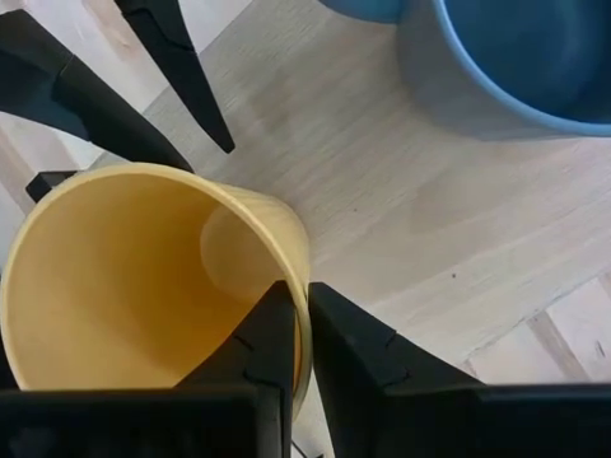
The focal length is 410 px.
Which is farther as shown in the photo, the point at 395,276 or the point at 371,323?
the point at 395,276

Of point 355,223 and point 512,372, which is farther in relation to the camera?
point 512,372

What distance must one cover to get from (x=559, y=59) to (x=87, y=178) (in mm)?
184

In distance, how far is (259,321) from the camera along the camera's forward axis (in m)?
0.079

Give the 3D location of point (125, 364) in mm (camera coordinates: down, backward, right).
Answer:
(44, -129, -58)

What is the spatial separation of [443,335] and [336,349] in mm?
142

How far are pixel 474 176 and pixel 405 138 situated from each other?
0.035 metres

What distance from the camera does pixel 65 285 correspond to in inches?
4.58

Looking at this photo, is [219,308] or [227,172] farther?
[227,172]

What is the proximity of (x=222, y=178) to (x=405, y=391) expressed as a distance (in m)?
0.163

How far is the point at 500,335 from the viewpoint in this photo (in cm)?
20.5

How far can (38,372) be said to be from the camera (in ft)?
0.342

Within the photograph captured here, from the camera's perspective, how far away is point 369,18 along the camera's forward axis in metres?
0.175

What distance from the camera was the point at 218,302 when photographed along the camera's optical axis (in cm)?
18.5

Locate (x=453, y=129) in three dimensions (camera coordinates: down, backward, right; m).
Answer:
(-0.045, -0.191, 0.066)

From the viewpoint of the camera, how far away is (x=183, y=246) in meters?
0.177

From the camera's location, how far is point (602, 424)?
1.52 inches

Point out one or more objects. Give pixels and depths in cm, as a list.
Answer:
- light-wood shelf [400, 216]: 20.0 cm
- yellow-orange cup [139, 286]: 14.8 cm
